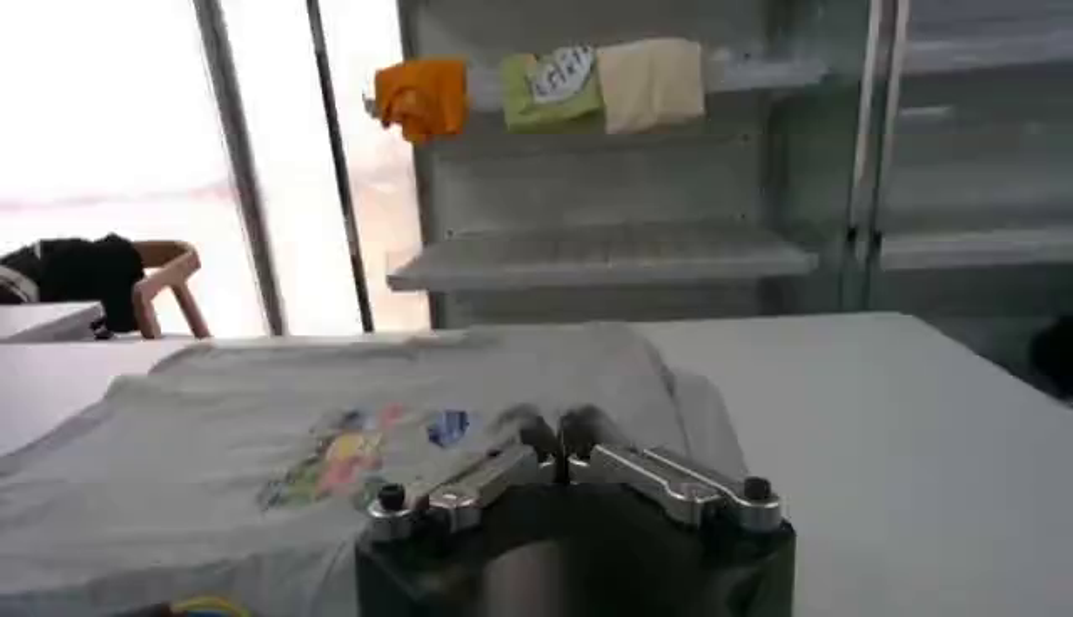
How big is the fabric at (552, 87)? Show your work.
True size: about 18.4 cm
Endpoints: (503, 95), (598, 81)
Size in pixels = sqrt((598 - 503)^2 + (95 - 81)^2) = 96 px
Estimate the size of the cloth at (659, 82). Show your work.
True size: about 18.8 cm
Endpoints: (602, 91), (702, 77)
Size in pixels = sqrt((702 - 602)^2 + (91 - 77)^2) = 101 px
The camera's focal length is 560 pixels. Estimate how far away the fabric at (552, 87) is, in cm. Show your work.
Distance = focal length * true size / size in pixels = 560 * 18.4 / 96 = 107.3 cm
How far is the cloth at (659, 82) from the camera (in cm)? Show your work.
Distance = focal length * true size / size in pixels = 560 * 18.8 / 101 = 104.2 cm
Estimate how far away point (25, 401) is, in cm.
56.8
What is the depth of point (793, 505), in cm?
33.2
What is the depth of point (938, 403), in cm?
42.9
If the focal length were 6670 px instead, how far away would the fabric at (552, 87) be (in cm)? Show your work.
Distance = focal length * true size / size in pixels = 6670 * 18.4 / 96 = 1278.4 cm
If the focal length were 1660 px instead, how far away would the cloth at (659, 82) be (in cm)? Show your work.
Distance = focal length * true size / size in pixels = 1660 * 18.8 / 101 = 309.0 cm
